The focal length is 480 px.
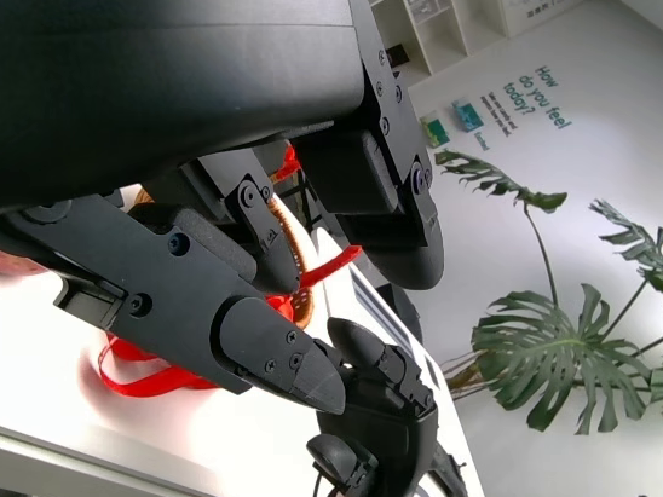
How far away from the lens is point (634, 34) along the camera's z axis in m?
3.309

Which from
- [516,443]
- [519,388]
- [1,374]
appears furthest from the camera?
[516,443]

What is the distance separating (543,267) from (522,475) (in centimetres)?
119.2

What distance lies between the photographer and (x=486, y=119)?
3586 millimetres

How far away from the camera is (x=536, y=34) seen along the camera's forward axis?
376.4cm

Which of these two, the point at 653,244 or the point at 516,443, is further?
the point at 516,443

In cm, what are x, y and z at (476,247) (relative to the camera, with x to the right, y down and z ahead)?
(95.5, -0.8, 312.0)

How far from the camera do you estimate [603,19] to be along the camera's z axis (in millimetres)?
3519

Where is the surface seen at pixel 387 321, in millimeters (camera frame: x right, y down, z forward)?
(135, 173, 1142)

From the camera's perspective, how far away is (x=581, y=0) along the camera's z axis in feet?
12.279

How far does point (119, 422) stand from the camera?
319 millimetres

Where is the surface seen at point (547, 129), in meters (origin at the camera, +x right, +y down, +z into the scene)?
(1.526, -0.838, 3.286)

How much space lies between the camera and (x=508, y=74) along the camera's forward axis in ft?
12.123

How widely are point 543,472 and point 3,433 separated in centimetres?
252.9

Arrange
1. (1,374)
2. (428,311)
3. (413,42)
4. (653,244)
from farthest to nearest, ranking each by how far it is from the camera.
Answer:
(413,42), (428,311), (653,244), (1,374)

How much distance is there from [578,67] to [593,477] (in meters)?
2.783

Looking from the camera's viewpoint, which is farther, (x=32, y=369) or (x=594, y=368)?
(x=594, y=368)

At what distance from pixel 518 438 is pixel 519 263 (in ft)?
3.457

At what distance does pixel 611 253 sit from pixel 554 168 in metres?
0.721

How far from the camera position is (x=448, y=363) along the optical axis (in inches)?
110.70

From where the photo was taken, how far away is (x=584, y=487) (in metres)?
2.154

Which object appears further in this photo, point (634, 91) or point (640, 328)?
point (634, 91)

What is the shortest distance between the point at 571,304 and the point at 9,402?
2869 mm
